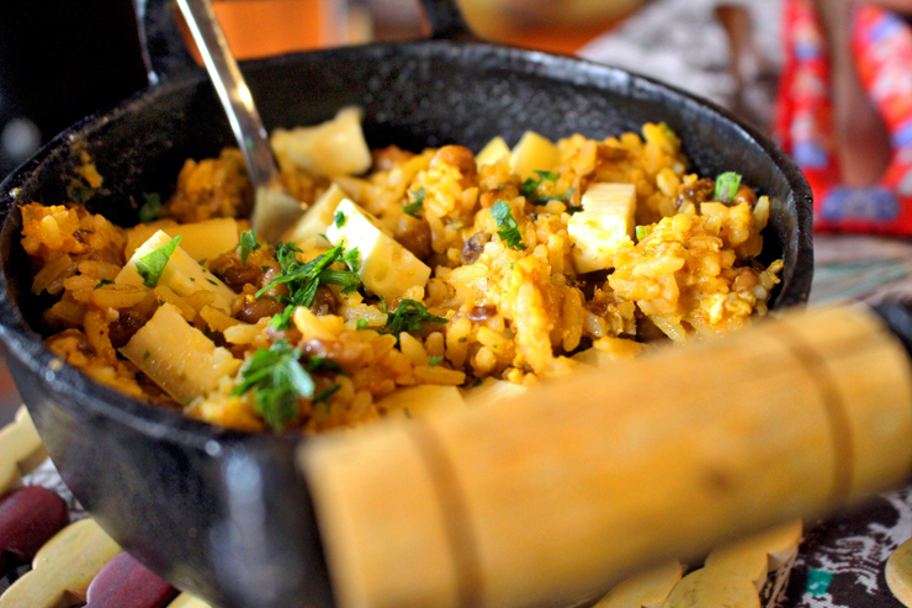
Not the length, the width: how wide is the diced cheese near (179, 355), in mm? 13 mm
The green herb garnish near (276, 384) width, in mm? 14 mm
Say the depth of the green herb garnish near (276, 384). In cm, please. 17.7 cm
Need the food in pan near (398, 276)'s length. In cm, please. 14.8 cm
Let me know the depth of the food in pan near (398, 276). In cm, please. 22.4 cm
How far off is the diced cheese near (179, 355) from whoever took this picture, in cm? 19.8 cm
